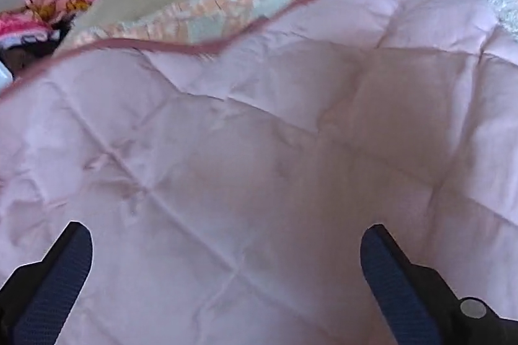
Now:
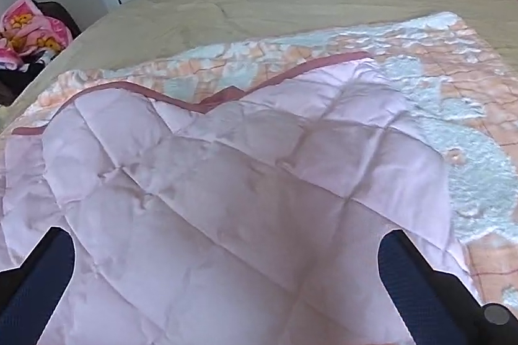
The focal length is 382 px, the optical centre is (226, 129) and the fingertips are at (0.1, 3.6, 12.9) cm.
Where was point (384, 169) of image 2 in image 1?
[491, 130]
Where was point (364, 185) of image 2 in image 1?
[462, 160]
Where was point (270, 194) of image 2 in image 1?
[312, 181]
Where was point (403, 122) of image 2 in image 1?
[502, 45]
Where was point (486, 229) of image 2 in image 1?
out of view
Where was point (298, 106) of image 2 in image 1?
[343, 32]
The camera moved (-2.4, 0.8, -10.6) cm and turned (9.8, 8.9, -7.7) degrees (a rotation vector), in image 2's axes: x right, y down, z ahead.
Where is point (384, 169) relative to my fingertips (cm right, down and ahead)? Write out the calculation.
Same point in image 1: (491, 130)
Lens distortion: large, but it has little effect on this depth
Without the rotation = (491, 130) rotated by (-9.8, -8.9, 7.7) degrees = (409, 223)
Parallax in y = 223 - 169 = 54 px
Pixels from centre = 223 - 129 = 94 px
Depth = (focal length * move down - pixels from centre * move ahead) / parallax = (382 * 0.8 - 94 * (-10.6)) / 54 = (305.6 - (-996.4)) / 54 = 1302 / 54 = 24.1 cm
Right of the camera ~ 10.7 cm
Down from the camera ~ 2.8 cm
From the fingertips = (right, down, depth) - fingertips = (10.7, 2.8, 24.1) - (0.1, 3.6, 12.9) = (10.6, -0.8, 11.2) cm
Between the fingers? no
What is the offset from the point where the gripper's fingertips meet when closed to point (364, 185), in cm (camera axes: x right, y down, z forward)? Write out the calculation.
Same point in image 1: (462, 160)
Lens distortion: large, but it has little effect on this depth
Without the rotation = (462, 160) rotated by (-9.8, -8.9, 7.7) degrees = (383, 249)
Parallax in y = 249 - 185 = 64 px
Pixels from centre = 249 - 129 = 120 px
Depth = (focal length * move down - pixels from centre * move ahead) / parallax = (382 * 0.8 - 120 * (-10.6)) / 64 = (305.6 - (-1272)) / 64 = 1577.6 / 64 = 24.6 cm
Right of the camera ~ 9.4 cm
Down from the camera ~ 3.9 cm
From the fingertips = (right, down, depth) - fingertips = (9.4, 3.9, 24.6) - (0.1, 3.6, 12.9) = (9.3, 0.3, 11.7) cm
Between the fingers? no
